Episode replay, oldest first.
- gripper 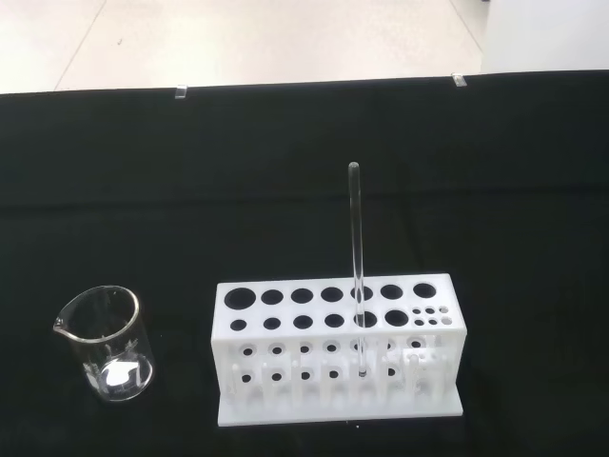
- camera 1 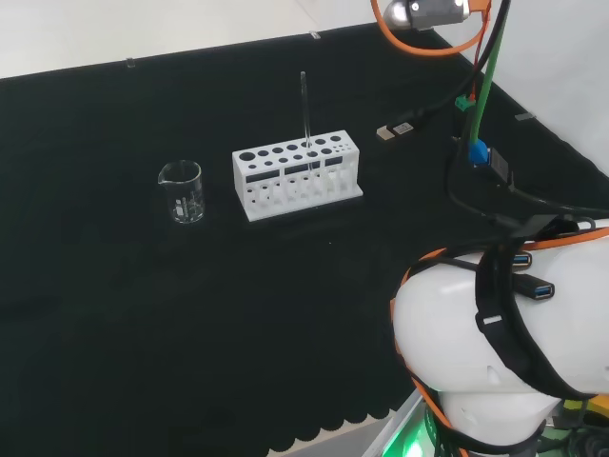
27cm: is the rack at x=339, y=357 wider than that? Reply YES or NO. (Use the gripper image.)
NO

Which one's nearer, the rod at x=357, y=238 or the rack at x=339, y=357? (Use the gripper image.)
rod

